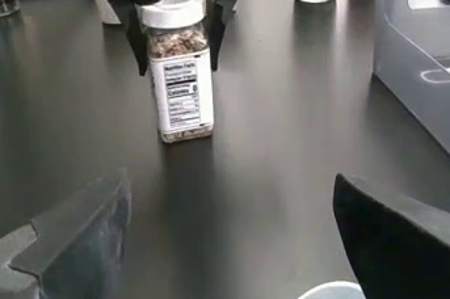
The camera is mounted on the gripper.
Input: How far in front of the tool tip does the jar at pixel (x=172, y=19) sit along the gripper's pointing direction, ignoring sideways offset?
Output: Looks like 19.1 cm.
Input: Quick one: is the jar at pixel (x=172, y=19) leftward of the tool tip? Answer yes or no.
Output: Yes.
